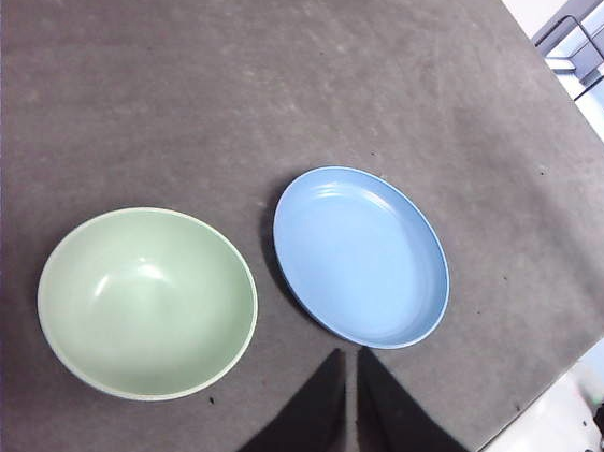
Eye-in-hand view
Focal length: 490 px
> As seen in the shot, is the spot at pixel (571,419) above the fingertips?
No.
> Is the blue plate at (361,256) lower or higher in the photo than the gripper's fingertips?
Higher.
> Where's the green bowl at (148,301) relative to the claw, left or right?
Left.
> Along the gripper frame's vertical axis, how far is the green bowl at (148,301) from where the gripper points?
9.9 cm down.
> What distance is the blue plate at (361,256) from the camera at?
49.9 cm.
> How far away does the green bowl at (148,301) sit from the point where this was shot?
37.3 cm.
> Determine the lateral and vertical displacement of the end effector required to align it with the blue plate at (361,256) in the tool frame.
0.9 cm to the right and 11.4 cm down.
